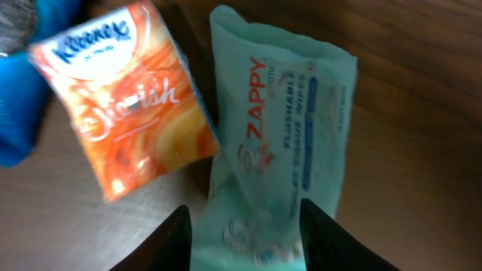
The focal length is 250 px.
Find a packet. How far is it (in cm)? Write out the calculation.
Location: (111, 64)
Opposite edges: (91, 21), (160, 174)
Size in the image = √((160 - 91)² + (174 - 21)²) = 168 px
True size ≈ 6.6 cm
Distance = focal length · true size / size in the image = 250 · 6.6 / 168 = 9.8 cm
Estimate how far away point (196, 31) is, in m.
0.13
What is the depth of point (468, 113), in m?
0.16
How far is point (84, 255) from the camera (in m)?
0.13
